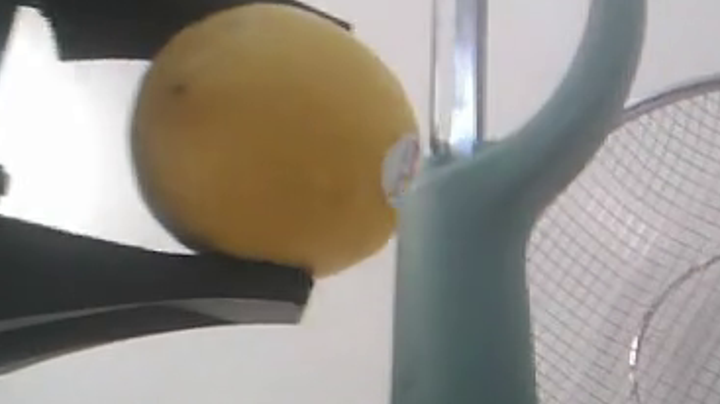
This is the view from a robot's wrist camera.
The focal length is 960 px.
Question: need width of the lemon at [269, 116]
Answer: The lemon at [269, 116]: about 49 millimeters.

